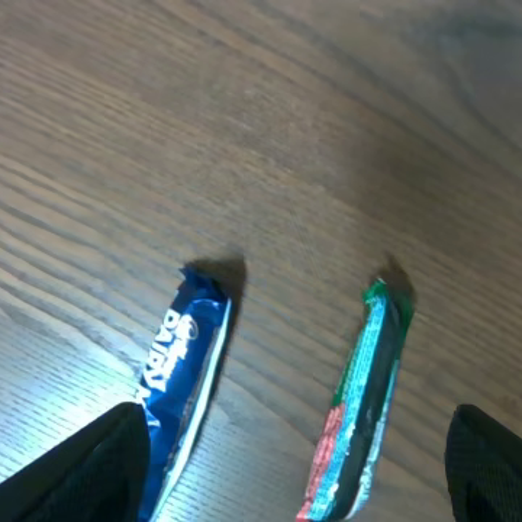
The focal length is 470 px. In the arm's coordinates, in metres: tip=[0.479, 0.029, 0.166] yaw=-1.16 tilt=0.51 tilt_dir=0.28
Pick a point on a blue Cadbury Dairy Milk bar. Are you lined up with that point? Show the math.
Blue Cadbury Dairy Milk bar: at (179, 371)
Going straight down, the gripper lands at: (268, 335)
Offset right in the image ≈ -0.046 m
Offset up in the image ≈ -0.016 m
Image right, in the arm's axes = (cos(yaw), sin(yaw)) = (cos(-1.16), sin(-1.16)) = (0.399, -0.917)
Image up, in the arm's axes = (-sin(yaw), cos(yaw)) = (0.917, 0.399)
Move = offset right × image right + offset up × image up = -0.046 × (0.399, -0.917) + (-0.016) × (0.917, 0.399) = (-0.033, 0.036) m
Goal = tip + move = (0.479, 0.029) + (-0.033, 0.036) = (0.446, 0.065) m
Length of the move = √((-0.033)² + 0.036²) = 0.049 m
Lined up (within 0.02 m)? 0.049 ≥ 0.02, so no
